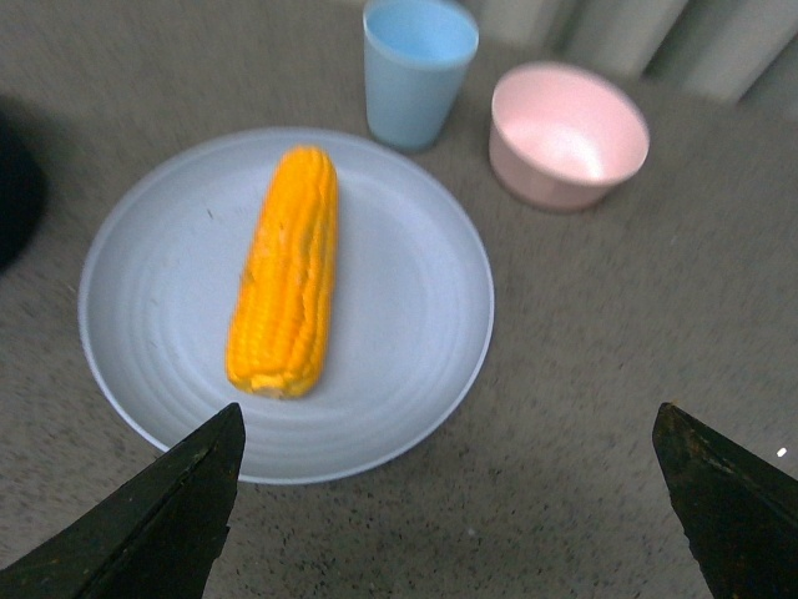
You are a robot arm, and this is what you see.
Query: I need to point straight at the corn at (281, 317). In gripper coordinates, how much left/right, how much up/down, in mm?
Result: 66 mm to the left, 56 mm down
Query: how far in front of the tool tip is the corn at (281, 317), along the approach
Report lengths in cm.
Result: 12.9 cm
